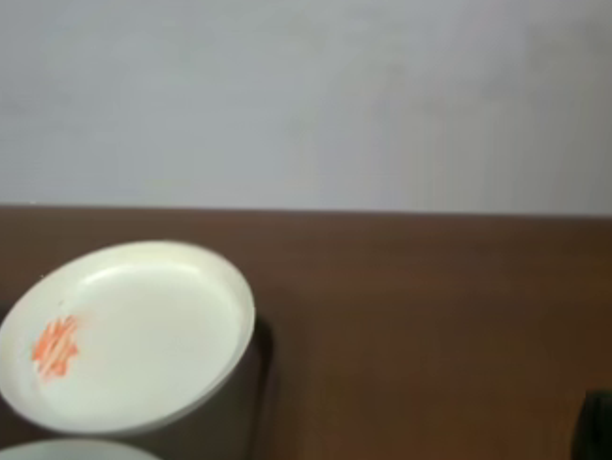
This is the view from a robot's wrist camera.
In the real scene, the point at <409, 144> and the point at <535, 389> are separated by 0.28 m, point to point.
The depth at the point at <396, 306> is 0.51 m.
Along the camera's viewing axis, the point at <4, 238> is 0.63 m out.
Comparing the point at <78, 312> and the point at <409, 144>, the smaller distance from the camera belongs to the point at <78, 312>.
The estimated distance from the point at <567, 327> to the point at <78, 312> is 0.38 m.
